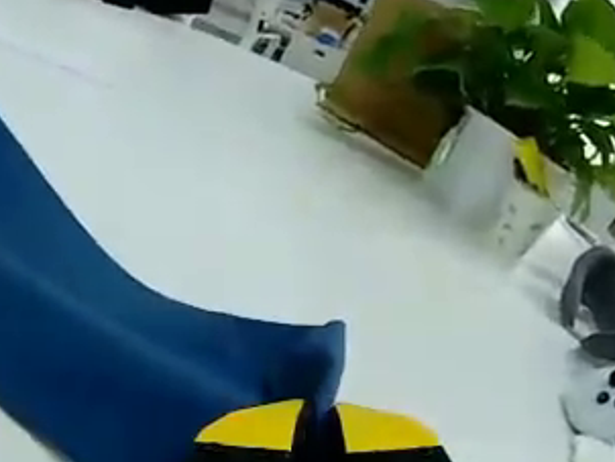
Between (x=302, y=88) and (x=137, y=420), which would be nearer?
(x=137, y=420)

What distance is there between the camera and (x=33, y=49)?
36.1cm

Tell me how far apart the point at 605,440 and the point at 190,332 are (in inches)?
10.27

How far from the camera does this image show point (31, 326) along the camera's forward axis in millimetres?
119

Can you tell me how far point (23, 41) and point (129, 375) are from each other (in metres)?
0.438

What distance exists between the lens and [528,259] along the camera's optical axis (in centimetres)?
52.0

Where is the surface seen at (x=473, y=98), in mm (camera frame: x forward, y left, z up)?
(507, -214, 170)

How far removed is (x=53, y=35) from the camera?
0.428 m

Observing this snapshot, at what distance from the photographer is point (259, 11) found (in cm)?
206.7

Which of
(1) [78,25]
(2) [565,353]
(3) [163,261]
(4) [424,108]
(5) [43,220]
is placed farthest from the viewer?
(4) [424,108]

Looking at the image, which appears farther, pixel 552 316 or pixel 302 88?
pixel 302 88

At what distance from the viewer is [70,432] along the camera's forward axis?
10.6 centimetres

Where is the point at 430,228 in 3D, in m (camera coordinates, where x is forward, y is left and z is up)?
(0.440, -0.129, 0.001)

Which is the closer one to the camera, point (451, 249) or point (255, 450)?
point (255, 450)

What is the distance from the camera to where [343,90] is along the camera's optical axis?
691 mm

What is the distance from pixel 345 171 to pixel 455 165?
0.168 m

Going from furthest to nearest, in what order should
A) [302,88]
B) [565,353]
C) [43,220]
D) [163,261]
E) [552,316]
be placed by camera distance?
1. [302,88]
2. [552,316]
3. [565,353]
4. [163,261]
5. [43,220]

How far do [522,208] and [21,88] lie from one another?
1.693 ft

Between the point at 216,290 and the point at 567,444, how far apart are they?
0.239 m

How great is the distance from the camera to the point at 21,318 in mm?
120

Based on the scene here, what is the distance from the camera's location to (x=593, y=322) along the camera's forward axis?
395mm

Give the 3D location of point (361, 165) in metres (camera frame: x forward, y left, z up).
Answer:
(0.514, -0.065, 0.079)

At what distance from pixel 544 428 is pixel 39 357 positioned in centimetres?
27.3
